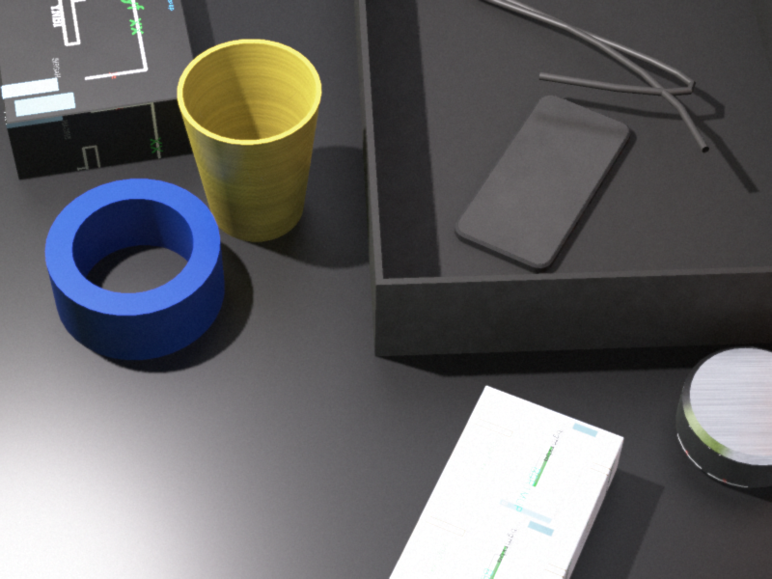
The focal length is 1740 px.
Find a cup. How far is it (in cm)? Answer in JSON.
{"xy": [248, 109], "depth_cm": 114.9}
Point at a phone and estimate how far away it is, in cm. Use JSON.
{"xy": [542, 183], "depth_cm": 117.4}
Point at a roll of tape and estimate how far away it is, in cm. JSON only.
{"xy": [124, 227], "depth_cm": 113.4}
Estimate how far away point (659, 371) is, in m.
1.10
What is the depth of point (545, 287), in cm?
105.2
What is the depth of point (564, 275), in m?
1.05
